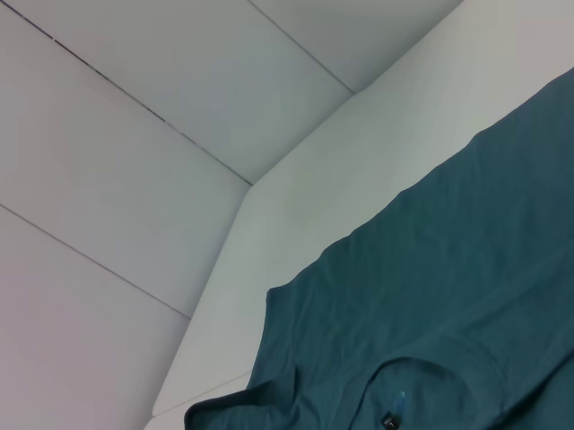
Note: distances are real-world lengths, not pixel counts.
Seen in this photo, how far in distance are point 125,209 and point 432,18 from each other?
0.698 metres

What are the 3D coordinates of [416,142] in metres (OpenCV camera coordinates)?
(0.164, -0.098, 0.716)

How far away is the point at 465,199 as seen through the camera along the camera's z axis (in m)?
0.543

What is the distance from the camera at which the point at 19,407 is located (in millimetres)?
890

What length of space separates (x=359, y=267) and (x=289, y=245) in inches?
10.02

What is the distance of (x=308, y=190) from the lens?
97.2 centimetres

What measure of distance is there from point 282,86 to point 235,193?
0.322 metres

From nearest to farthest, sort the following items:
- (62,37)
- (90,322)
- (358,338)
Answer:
1. (358,338)
2. (90,322)
3. (62,37)

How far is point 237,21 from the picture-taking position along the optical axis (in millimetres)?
1025

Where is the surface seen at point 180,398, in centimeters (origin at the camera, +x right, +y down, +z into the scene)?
(-17.9, 29.2, 88.1)

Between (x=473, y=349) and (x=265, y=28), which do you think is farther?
(x=265, y=28)

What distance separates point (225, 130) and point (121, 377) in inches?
22.50

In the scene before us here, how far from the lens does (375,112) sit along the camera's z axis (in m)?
0.925

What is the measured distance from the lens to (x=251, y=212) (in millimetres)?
1212

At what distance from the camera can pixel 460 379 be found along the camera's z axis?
15.99 inches

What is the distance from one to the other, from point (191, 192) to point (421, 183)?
0.727 metres

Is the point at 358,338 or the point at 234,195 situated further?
the point at 234,195

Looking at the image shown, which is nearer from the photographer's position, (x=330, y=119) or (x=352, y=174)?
(x=352, y=174)

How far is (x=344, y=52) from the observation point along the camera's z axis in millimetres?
1019

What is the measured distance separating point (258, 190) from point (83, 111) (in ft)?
1.355

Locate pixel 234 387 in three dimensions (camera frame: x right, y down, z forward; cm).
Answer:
(-7.7, 23.0, 73.5)

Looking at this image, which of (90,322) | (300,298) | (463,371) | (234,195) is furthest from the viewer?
(234,195)

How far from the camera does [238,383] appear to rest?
2.403ft
